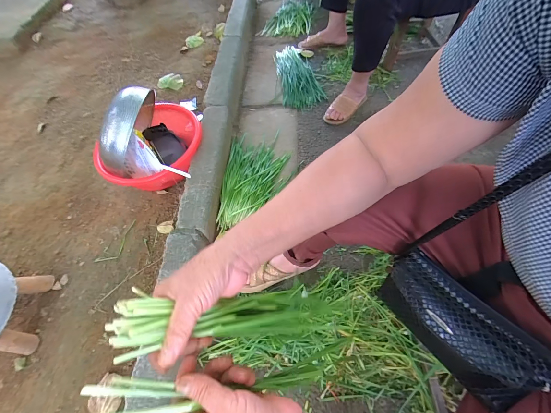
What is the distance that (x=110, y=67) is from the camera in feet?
4.937

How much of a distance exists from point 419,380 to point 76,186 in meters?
1.255

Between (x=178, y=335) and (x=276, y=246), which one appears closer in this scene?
(x=178, y=335)

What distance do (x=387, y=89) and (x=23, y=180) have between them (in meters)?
1.523

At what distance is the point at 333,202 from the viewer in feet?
1.007

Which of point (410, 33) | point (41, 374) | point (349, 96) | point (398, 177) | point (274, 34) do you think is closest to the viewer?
point (398, 177)

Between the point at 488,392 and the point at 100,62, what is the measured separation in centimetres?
206.0

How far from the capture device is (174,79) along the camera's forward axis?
1316 mm

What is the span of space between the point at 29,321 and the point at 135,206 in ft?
1.407

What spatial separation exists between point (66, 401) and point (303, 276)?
2.175 ft

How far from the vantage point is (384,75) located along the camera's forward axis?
1.182 meters

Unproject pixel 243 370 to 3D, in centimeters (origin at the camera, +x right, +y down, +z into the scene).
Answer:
(-3.1, 16.0, 26.1)

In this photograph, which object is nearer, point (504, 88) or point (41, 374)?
point (504, 88)

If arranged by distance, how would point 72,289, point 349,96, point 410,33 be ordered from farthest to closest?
point 410,33 > point 349,96 > point 72,289

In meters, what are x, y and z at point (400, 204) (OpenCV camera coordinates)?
(0.167, -0.003, 0.357)

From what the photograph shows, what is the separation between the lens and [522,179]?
8.32 inches

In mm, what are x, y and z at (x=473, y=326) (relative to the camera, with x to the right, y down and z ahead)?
(233, 141, 311)

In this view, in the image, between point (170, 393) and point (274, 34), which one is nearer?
point (170, 393)

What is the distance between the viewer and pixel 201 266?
0.852 ft

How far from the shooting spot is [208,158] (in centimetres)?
88.3

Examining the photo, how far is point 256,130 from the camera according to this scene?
1.134m

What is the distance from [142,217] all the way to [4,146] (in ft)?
2.844

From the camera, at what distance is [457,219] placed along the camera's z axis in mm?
279
